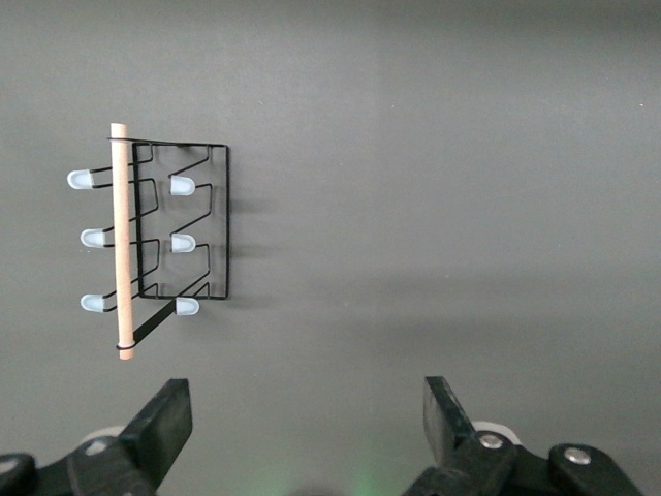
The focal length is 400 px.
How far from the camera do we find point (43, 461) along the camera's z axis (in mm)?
651

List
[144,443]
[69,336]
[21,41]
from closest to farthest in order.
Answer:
[144,443]
[21,41]
[69,336]

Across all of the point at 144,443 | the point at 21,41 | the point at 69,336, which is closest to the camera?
the point at 144,443

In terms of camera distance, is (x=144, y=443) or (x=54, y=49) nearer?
(x=144, y=443)

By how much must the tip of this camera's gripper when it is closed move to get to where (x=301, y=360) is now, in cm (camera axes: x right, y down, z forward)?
(-4.0, 10.5, 45.8)

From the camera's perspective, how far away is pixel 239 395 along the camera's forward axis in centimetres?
63.4

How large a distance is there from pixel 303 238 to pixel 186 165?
19.4cm

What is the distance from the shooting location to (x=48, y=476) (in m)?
0.101

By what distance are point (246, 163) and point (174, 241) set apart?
0.584 ft

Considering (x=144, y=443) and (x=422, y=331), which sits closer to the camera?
(x=144, y=443)

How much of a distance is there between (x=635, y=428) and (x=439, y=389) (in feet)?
2.386

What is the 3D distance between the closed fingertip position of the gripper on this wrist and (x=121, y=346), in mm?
357

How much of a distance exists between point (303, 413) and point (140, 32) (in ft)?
1.973

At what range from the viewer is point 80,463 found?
99 millimetres

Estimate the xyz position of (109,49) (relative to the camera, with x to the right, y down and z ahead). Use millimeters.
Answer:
(-301, -274, 534)

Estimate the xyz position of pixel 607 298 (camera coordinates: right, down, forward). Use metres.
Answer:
(0.419, 0.070, 0.607)

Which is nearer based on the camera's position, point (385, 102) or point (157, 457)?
point (157, 457)

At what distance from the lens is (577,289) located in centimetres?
60.4

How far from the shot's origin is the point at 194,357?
0.621 meters

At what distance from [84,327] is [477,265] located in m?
0.605

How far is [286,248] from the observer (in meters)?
0.588

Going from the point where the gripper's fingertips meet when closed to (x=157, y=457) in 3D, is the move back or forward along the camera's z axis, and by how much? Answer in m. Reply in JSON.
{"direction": "back", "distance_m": 0.041}

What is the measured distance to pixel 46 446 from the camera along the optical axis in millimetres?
648

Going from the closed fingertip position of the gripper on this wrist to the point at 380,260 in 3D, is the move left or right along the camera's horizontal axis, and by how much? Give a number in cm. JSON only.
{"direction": "right", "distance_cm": 8.0}

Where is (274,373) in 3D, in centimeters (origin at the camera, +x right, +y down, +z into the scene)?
(-9.3, 19.0, 62.7)

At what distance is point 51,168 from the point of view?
564mm

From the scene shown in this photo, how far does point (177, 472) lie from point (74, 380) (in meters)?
0.224
